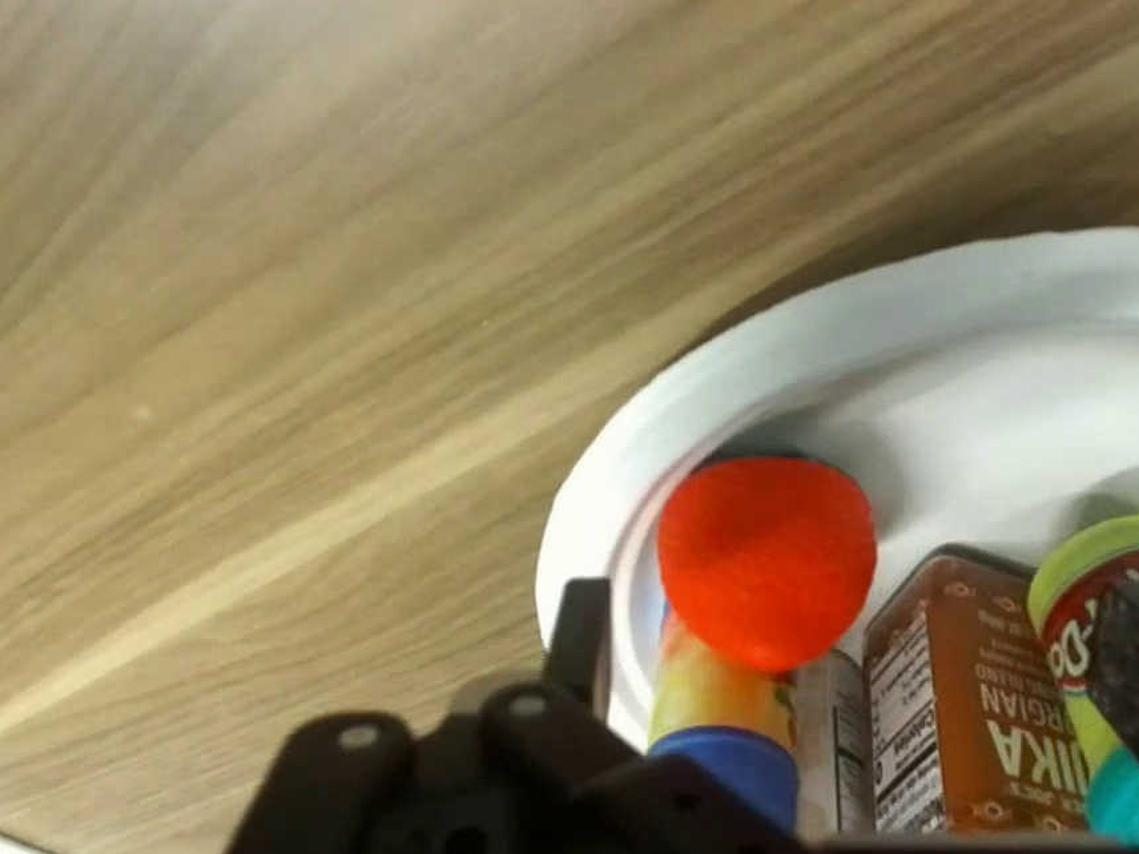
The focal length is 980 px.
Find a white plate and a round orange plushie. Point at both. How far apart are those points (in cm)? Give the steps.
White plate: at (1045, 377), depth ≈ 19.1 cm
Round orange plushie: at (767, 530), depth ≈ 18.8 cm
Gap across the image ≈ 6.2 cm
Depth gap = 19.1 - 18.8 = 0.3 cm
Total distance = √(gap across the image² + depth gap²) = √(6.2² + 0.3²) = 6.2 cm
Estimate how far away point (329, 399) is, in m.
0.222
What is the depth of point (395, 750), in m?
0.107
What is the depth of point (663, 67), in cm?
16.4
